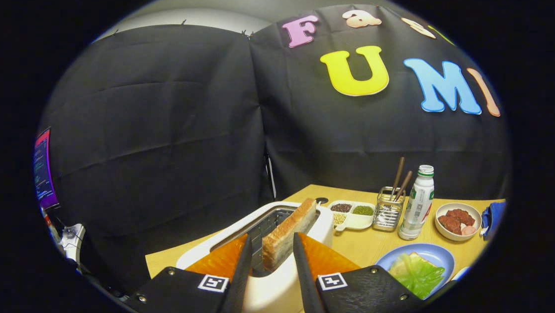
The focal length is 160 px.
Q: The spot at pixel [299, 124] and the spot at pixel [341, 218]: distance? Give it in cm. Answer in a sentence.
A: The real-world distance between the spot at pixel [299, 124] and the spot at pixel [341, 218] is approximately 60.6 cm.
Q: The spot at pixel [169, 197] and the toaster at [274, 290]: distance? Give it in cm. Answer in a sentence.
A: The real-world distance between the spot at pixel [169, 197] and the toaster at [274, 290] is approximately 74.7 cm.
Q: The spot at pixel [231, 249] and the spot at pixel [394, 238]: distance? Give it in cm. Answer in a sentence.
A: The real-world distance between the spot at pixel [231, 249] and the spot at pixel [394, 238] is approximately 40.5 cm.
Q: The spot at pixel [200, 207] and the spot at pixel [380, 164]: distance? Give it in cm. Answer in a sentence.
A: The real-world distance between the spot at pixel [200, 207] and the spot at pixel [380, 164] is approximately 87.8 cm.
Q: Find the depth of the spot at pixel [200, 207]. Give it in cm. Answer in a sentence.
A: Along the camera's viewing axis, the spot at pixel [200, 207] is 71.8 cm out.
